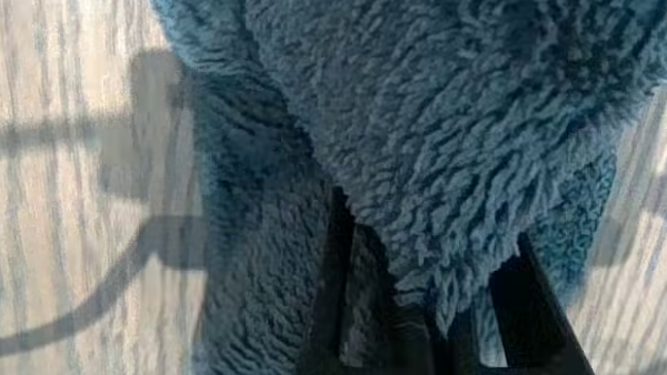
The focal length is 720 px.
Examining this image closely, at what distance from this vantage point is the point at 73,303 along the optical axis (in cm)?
17.3

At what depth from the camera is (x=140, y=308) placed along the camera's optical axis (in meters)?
0.174

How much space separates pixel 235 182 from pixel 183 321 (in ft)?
0.145

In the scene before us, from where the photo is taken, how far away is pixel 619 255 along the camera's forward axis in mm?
167

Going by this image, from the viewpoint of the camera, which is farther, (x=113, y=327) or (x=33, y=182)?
(x=113, y=327)

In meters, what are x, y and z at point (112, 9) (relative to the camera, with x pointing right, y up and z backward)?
(-0.041, 0.033, -0.137)

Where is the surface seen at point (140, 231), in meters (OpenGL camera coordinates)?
(-0.043, -0.010, -0.162)

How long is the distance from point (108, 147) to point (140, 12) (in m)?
0.030

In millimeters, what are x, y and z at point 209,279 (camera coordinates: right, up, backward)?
(-28, -21, -164)

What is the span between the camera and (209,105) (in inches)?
5.67

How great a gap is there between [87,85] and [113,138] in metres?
0.012

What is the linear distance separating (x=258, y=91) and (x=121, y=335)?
0.248ft

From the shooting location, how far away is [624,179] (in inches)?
6.17

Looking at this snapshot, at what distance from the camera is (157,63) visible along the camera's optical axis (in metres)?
0.142

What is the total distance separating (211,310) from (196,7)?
0.221 ft

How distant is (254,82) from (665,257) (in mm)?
104

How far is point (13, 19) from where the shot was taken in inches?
5.41

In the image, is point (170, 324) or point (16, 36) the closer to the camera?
point (16, 36)

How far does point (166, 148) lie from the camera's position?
152 millimetres

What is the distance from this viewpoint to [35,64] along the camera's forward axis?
0.466 ft
